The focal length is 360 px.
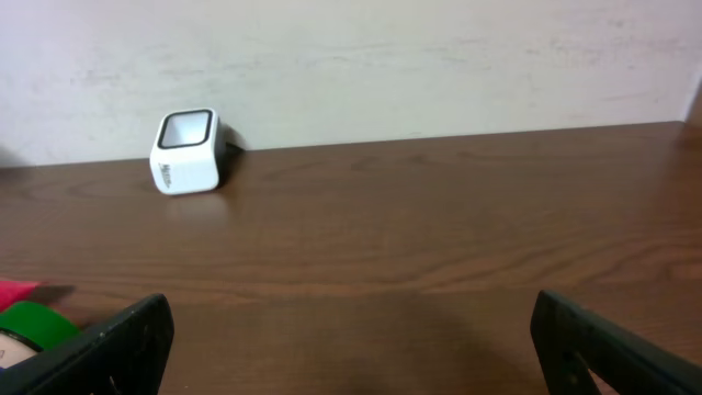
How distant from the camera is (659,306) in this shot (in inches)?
11.00

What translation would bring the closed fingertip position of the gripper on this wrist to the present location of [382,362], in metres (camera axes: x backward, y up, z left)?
(-0.164, -0.087, -0.025)

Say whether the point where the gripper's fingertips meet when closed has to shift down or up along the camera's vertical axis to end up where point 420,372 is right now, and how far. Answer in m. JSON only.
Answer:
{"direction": "down", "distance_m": 0.089}

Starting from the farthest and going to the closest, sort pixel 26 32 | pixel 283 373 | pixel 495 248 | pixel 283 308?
pixel 26 32 > pixel 495 248 > pixel 283 308 > pixel 283 373

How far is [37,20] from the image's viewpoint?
512 mm

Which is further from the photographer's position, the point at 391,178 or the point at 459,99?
the point at 459,99

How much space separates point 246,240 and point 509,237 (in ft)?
0.93

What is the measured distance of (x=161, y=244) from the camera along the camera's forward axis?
0.41 metres

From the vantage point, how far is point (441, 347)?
265 mm

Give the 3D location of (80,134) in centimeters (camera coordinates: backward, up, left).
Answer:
(-60.5, 10.6, 45.8)

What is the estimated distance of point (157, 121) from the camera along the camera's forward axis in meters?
0.59

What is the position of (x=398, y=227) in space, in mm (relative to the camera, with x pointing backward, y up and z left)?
(-396, -35, -57)

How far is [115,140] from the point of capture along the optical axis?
609mm

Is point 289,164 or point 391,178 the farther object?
point 289,164

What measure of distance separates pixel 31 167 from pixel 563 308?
2.751 ft

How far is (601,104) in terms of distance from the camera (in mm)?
563

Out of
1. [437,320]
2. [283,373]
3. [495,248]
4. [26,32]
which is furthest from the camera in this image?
[26,32]

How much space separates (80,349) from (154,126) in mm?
616

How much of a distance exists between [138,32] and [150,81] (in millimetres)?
71

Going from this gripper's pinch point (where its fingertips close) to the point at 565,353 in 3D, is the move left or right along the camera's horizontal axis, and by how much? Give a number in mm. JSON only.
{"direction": "right", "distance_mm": 51}

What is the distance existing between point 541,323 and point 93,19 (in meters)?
0.66

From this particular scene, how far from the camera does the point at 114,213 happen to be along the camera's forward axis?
1.557 feet

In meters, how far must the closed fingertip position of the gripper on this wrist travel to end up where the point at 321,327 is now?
0.21

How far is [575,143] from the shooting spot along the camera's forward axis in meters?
0.54

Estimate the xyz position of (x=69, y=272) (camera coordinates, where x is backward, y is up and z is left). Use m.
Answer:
(-0.377, -0.082, 0.297)

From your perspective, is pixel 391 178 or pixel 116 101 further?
pixel 116 101

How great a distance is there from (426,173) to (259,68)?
0.30 meters
